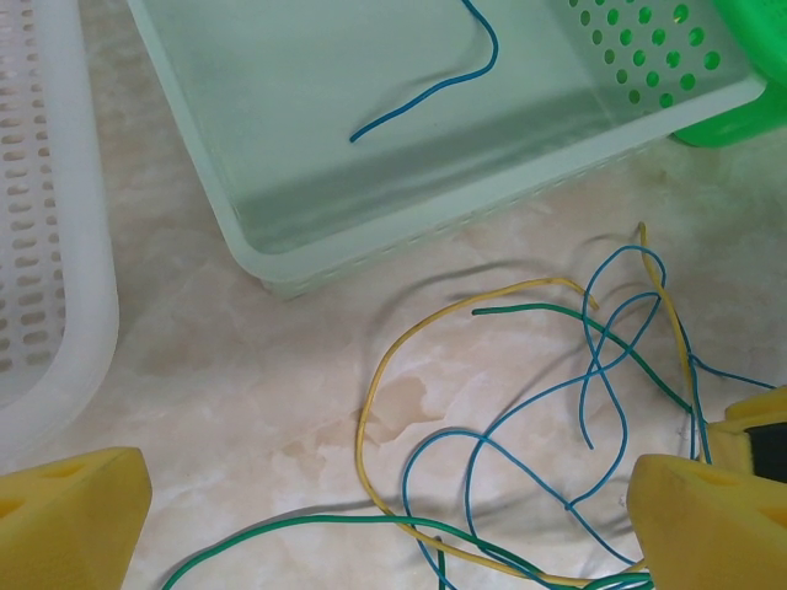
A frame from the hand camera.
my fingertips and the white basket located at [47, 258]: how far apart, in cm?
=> I estimate 22.0cm.
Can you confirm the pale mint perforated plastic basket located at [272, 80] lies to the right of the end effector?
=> No
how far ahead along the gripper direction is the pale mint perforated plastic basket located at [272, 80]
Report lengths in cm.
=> Close to 23.1cm.
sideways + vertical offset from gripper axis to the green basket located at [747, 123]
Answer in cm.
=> Move the gripper 19.1cm to the right and 4.4cm up.
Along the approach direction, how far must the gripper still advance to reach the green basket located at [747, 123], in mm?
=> 203mm ahead.
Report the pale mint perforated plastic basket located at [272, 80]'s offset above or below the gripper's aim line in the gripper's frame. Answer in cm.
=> Go 6.4cm up.
